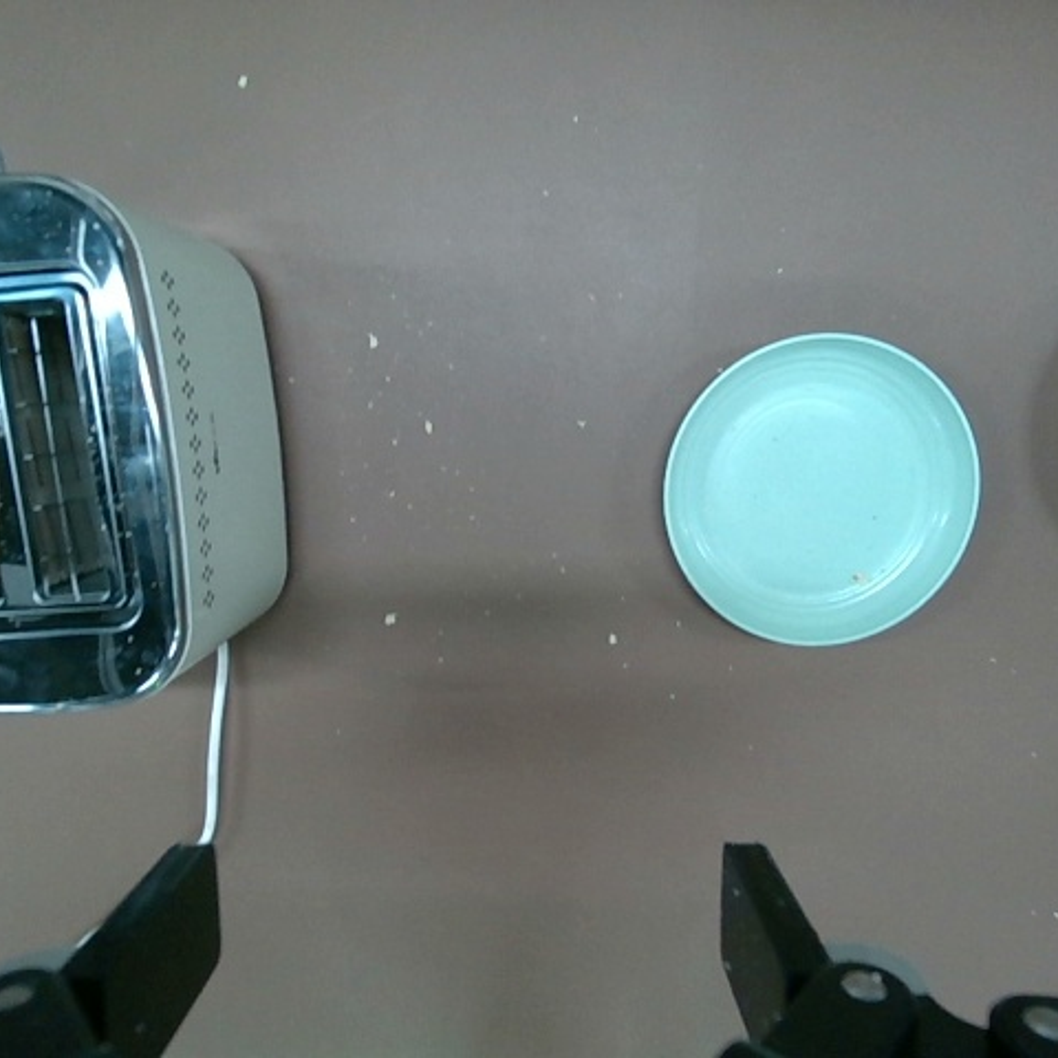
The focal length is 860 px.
The physical width of the blue plate at (821, 494) comes out to eight inches.
When the toaster and the blue plate at (821, 494) are compared by camera distance, the farther is the blue plate.
The vector from the toaster at (111, 331) to the blue plate at (821, 494) has a length of sixteen inches.
